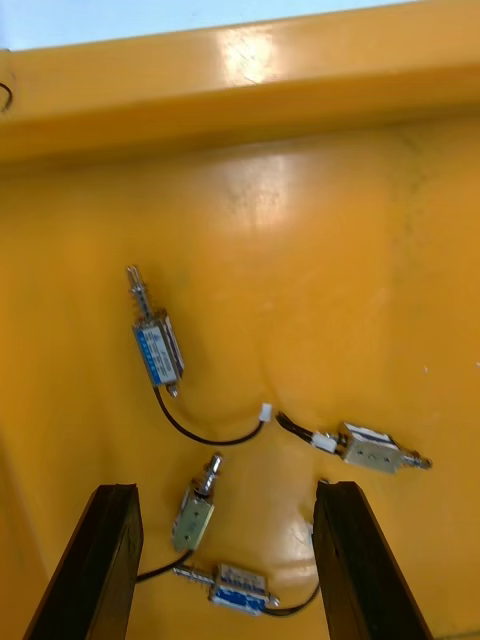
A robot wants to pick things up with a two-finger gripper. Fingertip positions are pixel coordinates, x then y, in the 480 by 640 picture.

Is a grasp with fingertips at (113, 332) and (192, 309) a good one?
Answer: Yes

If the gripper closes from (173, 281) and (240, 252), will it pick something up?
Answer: No

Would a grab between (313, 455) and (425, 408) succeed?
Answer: No

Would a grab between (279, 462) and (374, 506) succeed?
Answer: No

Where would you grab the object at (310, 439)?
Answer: [[327, 468], [351, 405]]

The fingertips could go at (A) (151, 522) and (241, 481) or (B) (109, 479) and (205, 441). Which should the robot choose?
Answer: A

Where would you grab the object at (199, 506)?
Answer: [[164, 485], [232, 503]]

